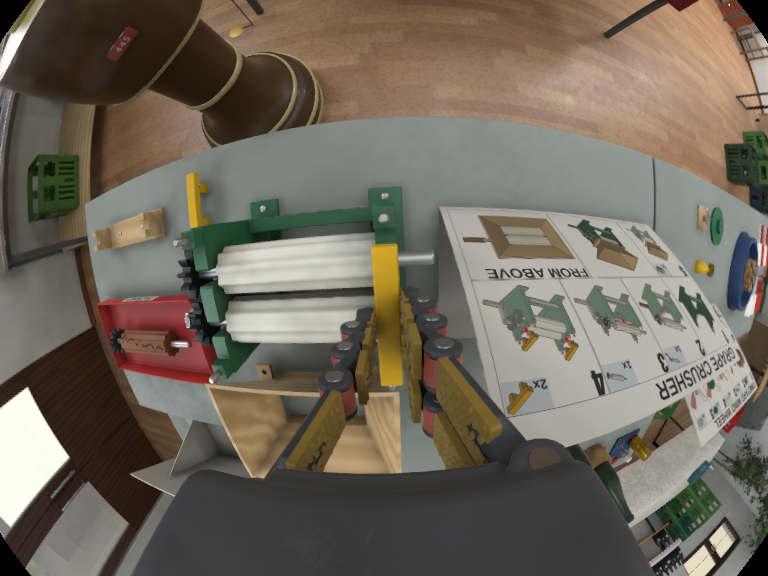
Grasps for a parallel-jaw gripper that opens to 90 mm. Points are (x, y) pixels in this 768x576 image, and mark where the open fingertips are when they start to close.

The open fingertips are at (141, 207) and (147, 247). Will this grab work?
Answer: Yes

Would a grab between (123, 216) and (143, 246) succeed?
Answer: Yes

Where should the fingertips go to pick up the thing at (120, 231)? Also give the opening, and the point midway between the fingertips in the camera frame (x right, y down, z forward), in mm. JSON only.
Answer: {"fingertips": [[131, 211], [136, 249]], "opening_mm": 73, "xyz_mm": [-472, -108, 358]}

